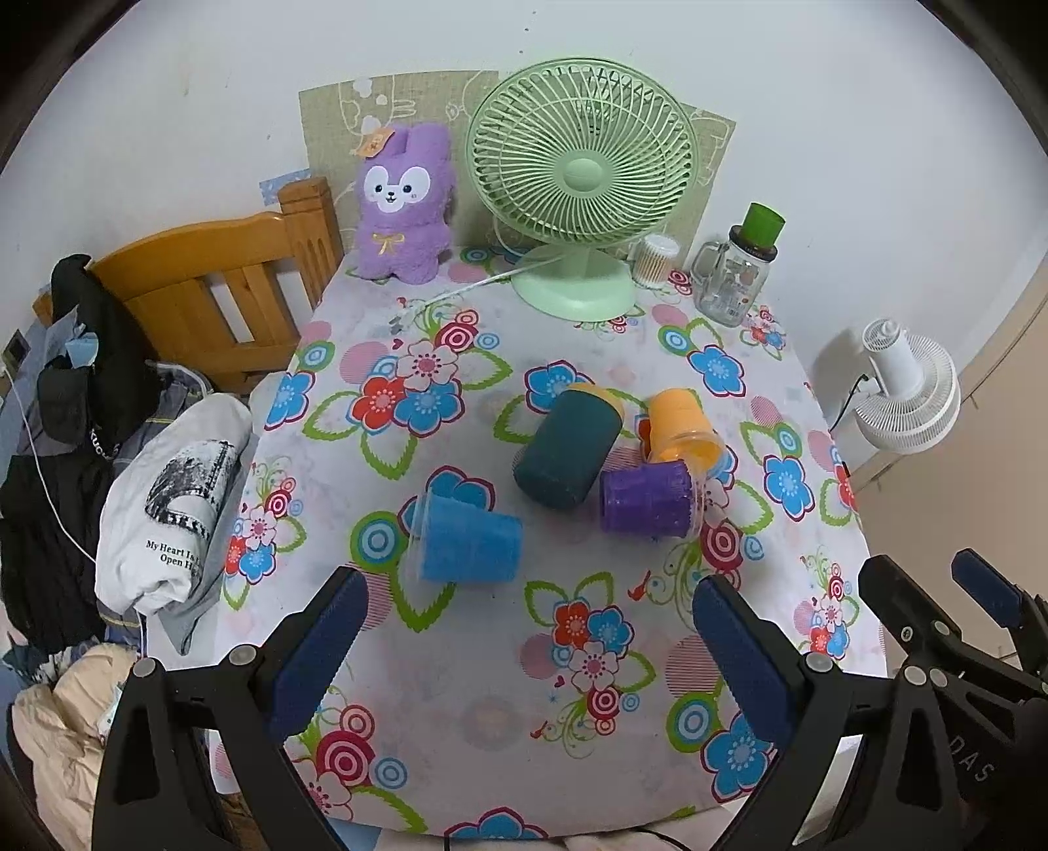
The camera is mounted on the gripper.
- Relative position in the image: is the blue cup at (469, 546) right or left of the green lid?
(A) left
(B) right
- A
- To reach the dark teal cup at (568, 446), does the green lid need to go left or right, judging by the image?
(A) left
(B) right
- A
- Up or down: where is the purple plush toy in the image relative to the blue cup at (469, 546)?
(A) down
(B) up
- B
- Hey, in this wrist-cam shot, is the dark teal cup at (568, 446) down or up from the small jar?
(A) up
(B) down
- B
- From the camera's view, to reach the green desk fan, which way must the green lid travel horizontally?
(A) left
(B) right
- A
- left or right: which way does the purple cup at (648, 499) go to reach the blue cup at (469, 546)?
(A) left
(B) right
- A
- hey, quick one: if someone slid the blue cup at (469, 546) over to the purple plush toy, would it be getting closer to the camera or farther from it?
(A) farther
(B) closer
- A
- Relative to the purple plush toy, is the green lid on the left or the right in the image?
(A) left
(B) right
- B
